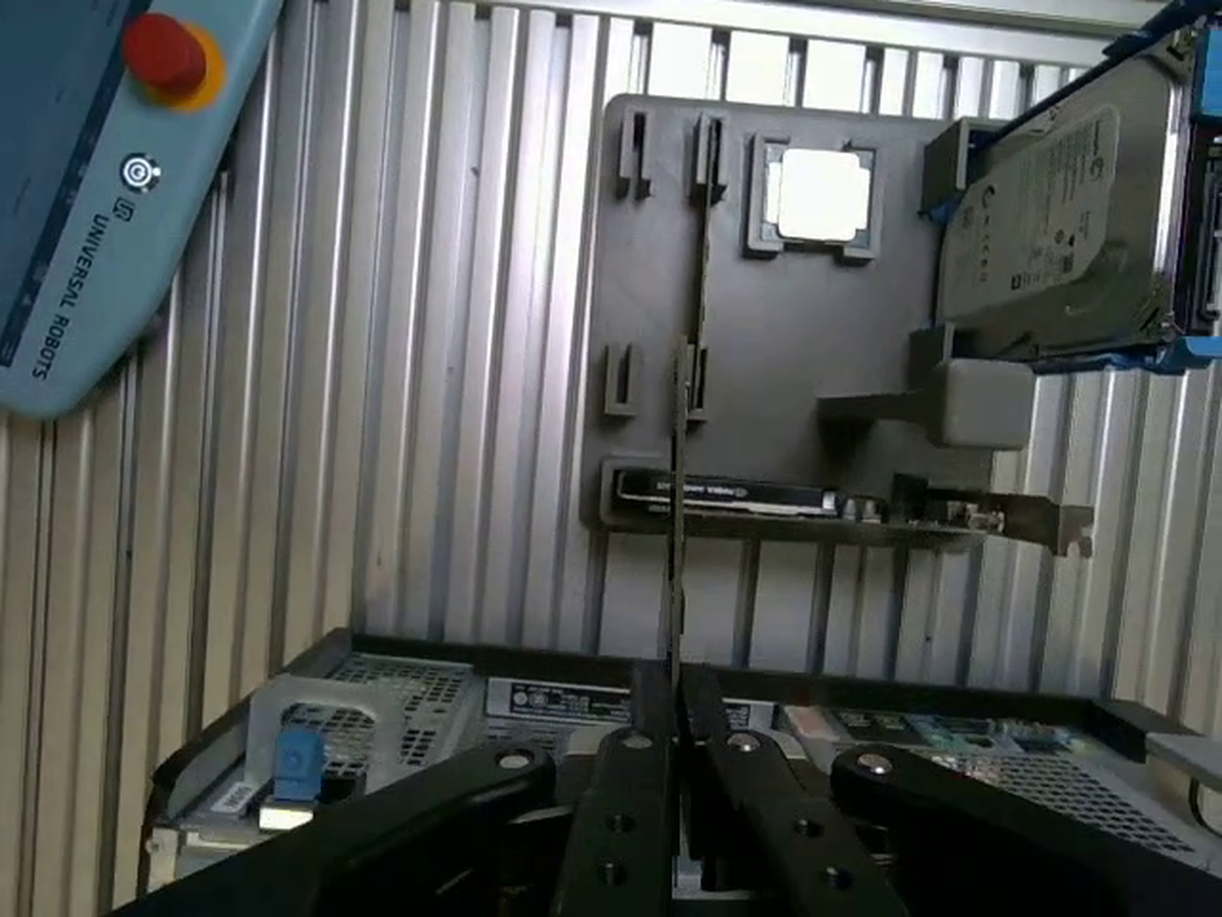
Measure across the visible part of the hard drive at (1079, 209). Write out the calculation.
Actual size ≈ 10.5 cm
Opposite edges: (1075, 355), (1084, 75)
Apparent size = √((1084 − 1075)² + (355 − 75)²) = 280 px
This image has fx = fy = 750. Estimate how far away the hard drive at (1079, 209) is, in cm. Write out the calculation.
Depth = focal length × actual size / apparent size = 750 × 10.5 / 280 = 28.1 cm
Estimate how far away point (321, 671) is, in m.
0.337
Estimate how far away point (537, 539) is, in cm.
38.5
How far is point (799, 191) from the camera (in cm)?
35.9
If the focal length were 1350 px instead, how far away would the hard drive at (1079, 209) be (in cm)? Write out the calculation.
Depth = focal length × actual size / apparent size = 1350 × 10.5 / 280 = 50.6 cm
